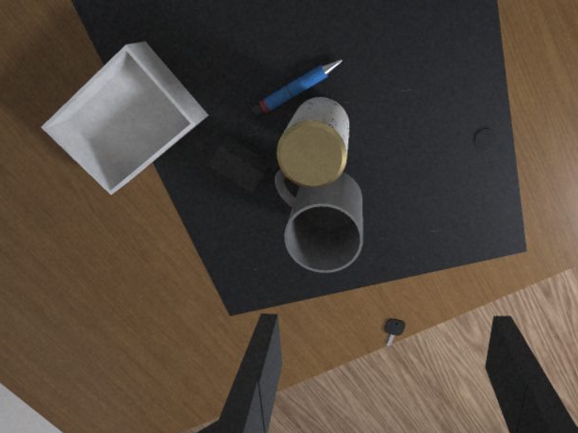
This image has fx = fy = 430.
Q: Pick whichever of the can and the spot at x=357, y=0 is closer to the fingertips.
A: the can
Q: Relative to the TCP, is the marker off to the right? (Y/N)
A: N
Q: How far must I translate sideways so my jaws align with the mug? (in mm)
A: left by 50 mm
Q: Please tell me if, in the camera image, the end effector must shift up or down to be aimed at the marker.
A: up
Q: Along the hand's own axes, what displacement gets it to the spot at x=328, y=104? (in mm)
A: left by 40 mm / up by 22 mm / forward by 353 mm
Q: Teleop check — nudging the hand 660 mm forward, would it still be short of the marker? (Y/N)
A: N
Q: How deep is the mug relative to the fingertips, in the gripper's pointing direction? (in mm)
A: 393 mm
